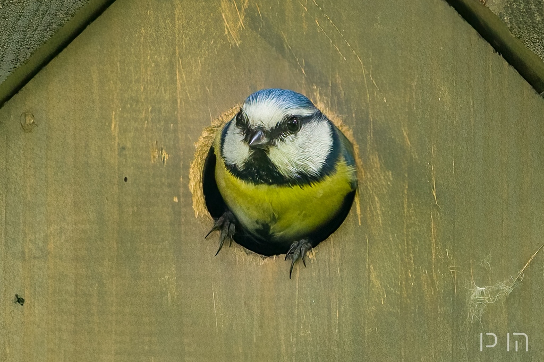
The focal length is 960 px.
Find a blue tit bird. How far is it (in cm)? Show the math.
Position in the image: (279, 175)
Opposite edges: (288, 91), (289, 276)
Size in pixels = √((289 − 288)² + (276 − 91)²) = 185 px
Real size ≈ 3.5 cm
Depth = focal length × real size ÷ size in pixels = 960 × 3.5 ÷ 185 = 18.2 cm
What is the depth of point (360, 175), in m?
0.171
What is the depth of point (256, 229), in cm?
19.0
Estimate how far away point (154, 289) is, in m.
0.172
